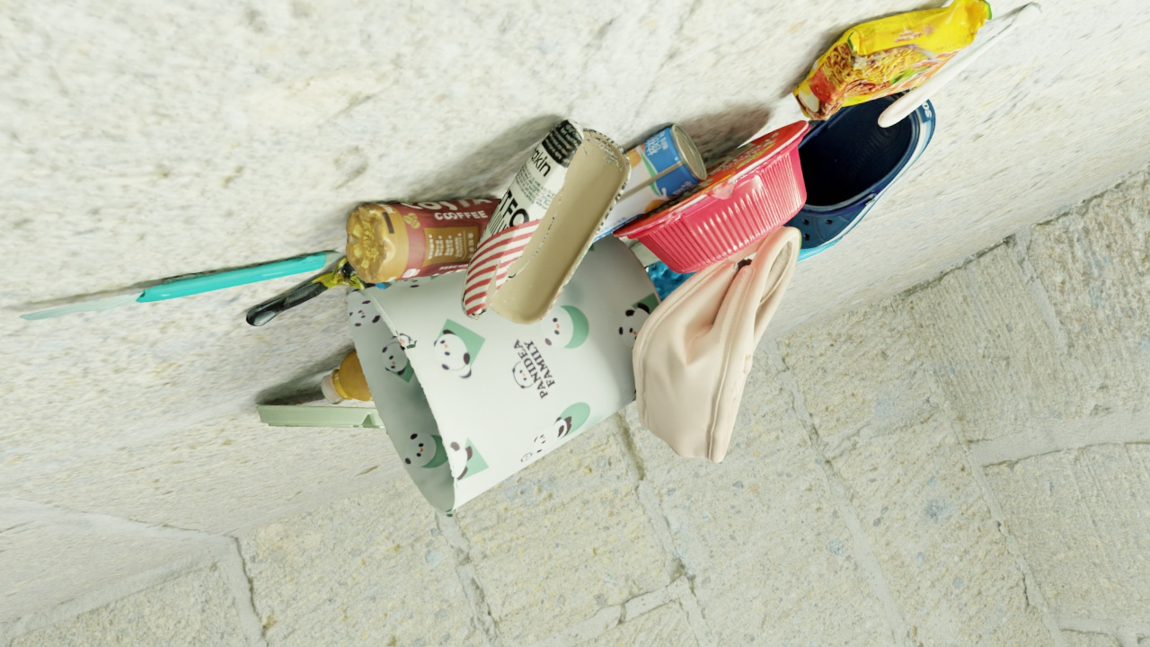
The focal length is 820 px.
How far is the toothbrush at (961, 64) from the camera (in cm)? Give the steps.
Opposite edges: (877, 124), (1035, 3)
Real size across the view ≈ 17.5 cm
Apparent size = sqrt((1035 - 877)^2 + (124 - 3)^2) = 199 px
Distance = focal length * real size / apparent size = 820 * 17.5 / 199 = 72.1 cm
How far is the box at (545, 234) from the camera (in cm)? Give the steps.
Opposite edges: (588, 128), (478, 317)
Real size across the view ≈ 16.3 cm
Apparent size = sqrt((588 - 478)^2 + (317 - 128)^2) = 219 px
Distance = focal length * real size / apparent size = 820 * 16.3 / 219 = 61.0 cm
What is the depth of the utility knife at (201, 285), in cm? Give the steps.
Opposite edges: (20, 316), (337, 259)
Real size across the view ≈ 23.7 cm
Apparent size = sqrt((337 - 20)^2 + (316 - 259)^2) = 322 px
Distance = focal length * real size / apparent size = 820 * 23.7 / 322 = 60.4 cm
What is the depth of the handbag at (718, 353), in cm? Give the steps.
Opposite edges: (779, 228), (692, 458)
Real size across the view ≈ 23.4 cm
Apparent size = sqrt((779 - 692)^2 + (458 - 228)^2) = 246 px
Distance = focal length * real size / apparent size = 820 * 23.4 / 246 = 78.0 cm
